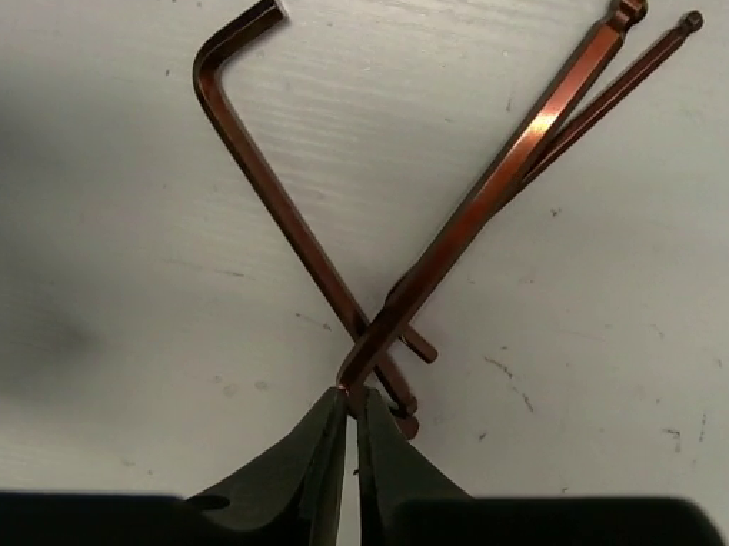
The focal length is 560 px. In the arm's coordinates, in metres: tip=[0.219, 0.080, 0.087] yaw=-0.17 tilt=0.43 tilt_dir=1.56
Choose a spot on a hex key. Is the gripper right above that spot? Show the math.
Hex key: at (593, 55)
Spot straight below the gripper: (375, 289)
Offset right in the picture ≈ 0.068 m
Offset up in the picture ≈ 0.084 m
Picture right, in the arm's axes = (cos(yaw), sin(yaw)) = (cos(-0.17), sin(-0.17)) = (0.986, -0.169)
Picture up, in the arm's axes = (-sin(yaw), cos(yaw)) = (0.169, 0.986)
Move = offset right × picture right + offset up × picture up = 0.068 × (0.986, -0.169) + 0.084 × (0.169, 0.986) = (0.081, 0.071) m
Goal = tip + move = (0.219, 0.080) + (0.081, 0.071) = (0.300, 0.151) m
Length of the move = √(0.081² + 0.071²) = 0.108 m
Lined up (within 0.02 m)? 0.108 ≥ 0.02, so no
